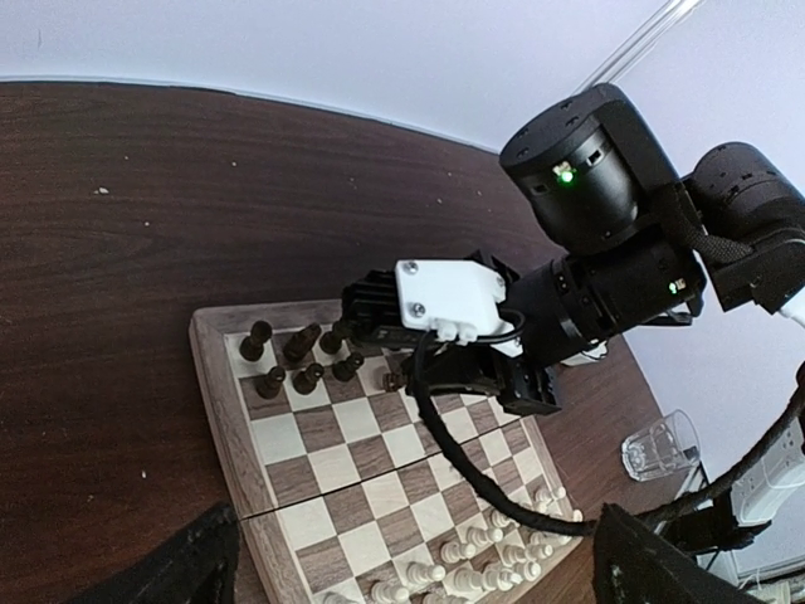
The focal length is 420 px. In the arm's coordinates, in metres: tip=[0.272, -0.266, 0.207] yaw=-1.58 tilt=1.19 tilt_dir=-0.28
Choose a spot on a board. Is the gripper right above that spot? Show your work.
Board: pixel (347, 496)
Where the gripper would land: (254, 561)
Gap right in the picture ≈ 0.056 m
Gap up in the picture ≈ 0.053 m
Picture right, in the arm's axes = (cos(yaw), sin(yaw)) = (cos(-1.58), sin(-1.58)) = (-0.009, -1.000)
Picture up, in the arm's axes = (-sin(yaw), cos(yaw)) = (1.000, -0.009)
Move = gap right × picture right + gap up × picture up = 0.056 × (-0.009, -1.000) + 0.053 × (1.000, -0.009) = (0.052, -0.056) m
New position = tip + move = (0.272, -0.266) + (0.052, -0.056) = (0.324, -0.322) m
Distance to move = √(0.052² + (-0.056)²) = 0.076 m
Lined up (within 0.02 m)? 0.076 ≥ 0.02, so no
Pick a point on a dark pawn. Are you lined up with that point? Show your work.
Dark pawn: pixel (253, 346)
Where the gripper would land: (254, 561)
Gap right in the picture ≈ -0.029 m
Gap up in the picture ≈ 0.131 m
Picture right, in the arm's axes = (cos(yaw), sin(yaw)) = (cos(-1.58), sin(-1.58)) = (-0.009, -1.000)
Picture up, in the arm's axes = (-sin(yaw), cos(yaw)) = (1.000, -0.009)
Move = gap right × picture right + gap up × picture up = -0.029 × (-0.009, -1.000) + 0.131 × (1.000, -0.009) = (0.131, 0.028) m
New position = tip + move = (0.272, -0.266) + (0.131, 0.028) = (0.403, -0.238) m
Distance to move = √(0.131² + 0.028²) = 0.134 m
Lined up (within 0.02 m)? 0.134 ≥ 0.02, so no
